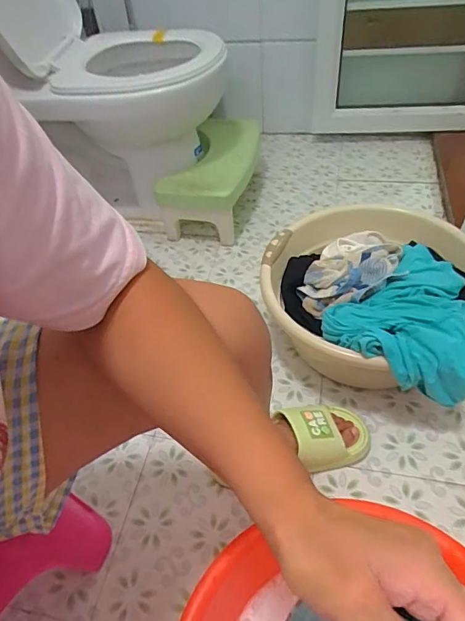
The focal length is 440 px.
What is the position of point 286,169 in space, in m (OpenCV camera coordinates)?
(0.183, -0.479, 1.487)

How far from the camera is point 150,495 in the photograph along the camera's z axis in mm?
764

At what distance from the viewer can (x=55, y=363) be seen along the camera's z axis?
1.242ft

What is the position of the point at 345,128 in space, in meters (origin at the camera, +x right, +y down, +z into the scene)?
(0.391, -0.630, 1.512)

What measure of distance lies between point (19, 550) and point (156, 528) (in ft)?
0.815

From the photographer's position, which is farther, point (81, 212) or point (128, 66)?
point (128, 66)

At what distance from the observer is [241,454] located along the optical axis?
265 mm

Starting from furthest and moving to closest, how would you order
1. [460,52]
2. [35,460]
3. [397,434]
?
[460,52] > [397,434] > [35,460]

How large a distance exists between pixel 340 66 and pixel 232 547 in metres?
1.439

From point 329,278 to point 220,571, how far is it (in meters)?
0.569

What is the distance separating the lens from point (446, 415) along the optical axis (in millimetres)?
816

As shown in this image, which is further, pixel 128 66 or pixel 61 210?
pixel 128 66

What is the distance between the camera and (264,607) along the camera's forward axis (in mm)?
525

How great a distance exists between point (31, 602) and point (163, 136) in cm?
103.2

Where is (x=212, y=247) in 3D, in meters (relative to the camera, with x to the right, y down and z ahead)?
(-0.057, -0.180, 1.247)

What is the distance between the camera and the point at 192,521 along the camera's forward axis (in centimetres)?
73.0

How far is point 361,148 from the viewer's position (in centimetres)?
148.1

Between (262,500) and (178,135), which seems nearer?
(262,500)

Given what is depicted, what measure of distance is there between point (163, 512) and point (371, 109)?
1343 millimetres

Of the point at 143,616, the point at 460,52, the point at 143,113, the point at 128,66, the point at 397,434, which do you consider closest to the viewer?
the point at 143,616

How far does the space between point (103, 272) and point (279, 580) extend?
18.17 inches

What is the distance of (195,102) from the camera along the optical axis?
116.8 centimetres

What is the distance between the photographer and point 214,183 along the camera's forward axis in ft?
3.731
